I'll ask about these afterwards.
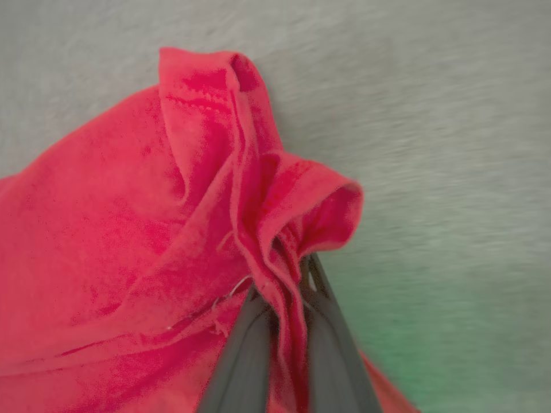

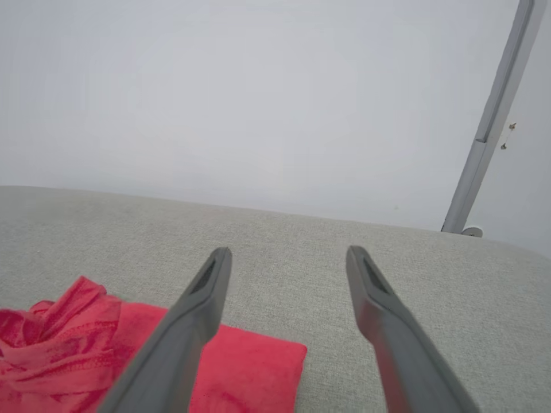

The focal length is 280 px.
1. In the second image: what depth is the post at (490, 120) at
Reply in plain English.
The post at (490, 120) has a depth from the camera of 46.8cm.
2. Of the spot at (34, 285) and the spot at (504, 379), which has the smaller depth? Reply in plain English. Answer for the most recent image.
Out of the spot at (34, 285) and the spot at (504, 379), closest to the camera is the spot at (504, 379).
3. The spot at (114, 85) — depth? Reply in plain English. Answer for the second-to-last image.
The camera depth at the spot at (114, 85) is 15.9cm.
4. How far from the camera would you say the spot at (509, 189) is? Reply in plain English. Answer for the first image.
The spot at (509, 189) sits 11.2cm from the camera.
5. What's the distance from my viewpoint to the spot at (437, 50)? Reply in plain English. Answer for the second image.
The camera depth at the spot at (437, 50) is 43.4cm.
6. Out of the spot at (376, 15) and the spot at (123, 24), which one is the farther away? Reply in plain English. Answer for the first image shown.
Of the spot at (376, 15) and the spot at (123, 24), the more remote from the camera is the spot at (123, 24).
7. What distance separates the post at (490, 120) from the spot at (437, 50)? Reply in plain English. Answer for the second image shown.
Going straight from the post at (490, 120) to the spot at (437, 50) covers 15.4cm.
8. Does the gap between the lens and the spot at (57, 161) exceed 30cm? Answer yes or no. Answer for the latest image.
yes
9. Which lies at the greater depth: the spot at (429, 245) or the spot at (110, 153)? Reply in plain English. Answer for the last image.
Between the spot at (429, 245) and the spot at (110, 153), the one lying at greater depth is the spot at (110, 153).
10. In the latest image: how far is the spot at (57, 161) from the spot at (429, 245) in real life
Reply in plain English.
Between the spot at (429, 245) and the spot at (57, 161), the distance is 82.0cm.
